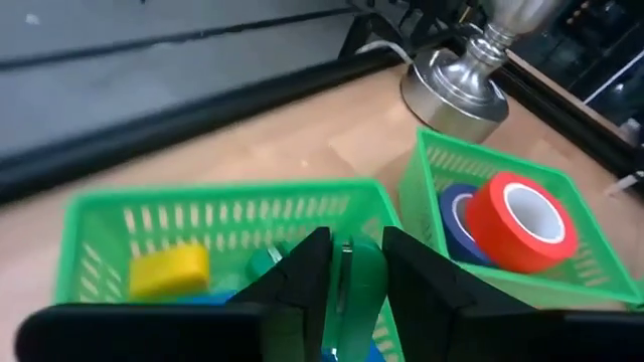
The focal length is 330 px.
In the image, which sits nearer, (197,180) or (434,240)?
(434,240)

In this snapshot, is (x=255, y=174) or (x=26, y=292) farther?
(x=255, y=174)

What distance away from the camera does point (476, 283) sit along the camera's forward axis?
6.7cm

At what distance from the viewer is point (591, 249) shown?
24.2cm

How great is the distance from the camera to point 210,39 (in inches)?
69.34

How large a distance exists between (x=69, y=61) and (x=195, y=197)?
1.612m

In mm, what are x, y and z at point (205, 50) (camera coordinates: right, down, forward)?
(-622, -700, 1691)

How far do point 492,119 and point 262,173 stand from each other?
258 mm

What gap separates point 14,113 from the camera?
111.9 centimetres

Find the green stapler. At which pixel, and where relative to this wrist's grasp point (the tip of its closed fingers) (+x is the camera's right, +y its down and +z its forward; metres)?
(351, 272), offset (-0.003, 0.005, -0.020)

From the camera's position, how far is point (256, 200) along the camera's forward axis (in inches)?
6.74

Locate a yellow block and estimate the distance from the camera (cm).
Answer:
[172,270], 15.8 cm

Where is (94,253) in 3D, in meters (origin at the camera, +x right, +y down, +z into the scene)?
(-0.100, 0.030, 0.140)

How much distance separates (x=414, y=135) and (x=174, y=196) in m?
0.256

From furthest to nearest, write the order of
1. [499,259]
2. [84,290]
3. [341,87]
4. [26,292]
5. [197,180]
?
[341,87] > [197,180] > [499,259] > [26,292] > [84,290]

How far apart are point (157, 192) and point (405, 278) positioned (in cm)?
11.8

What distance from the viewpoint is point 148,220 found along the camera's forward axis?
15.6 cm

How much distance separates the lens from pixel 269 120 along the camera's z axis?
281 mm

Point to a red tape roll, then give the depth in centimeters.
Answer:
(523, 221), 19.7 centimeters

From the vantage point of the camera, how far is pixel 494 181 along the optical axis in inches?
8.06
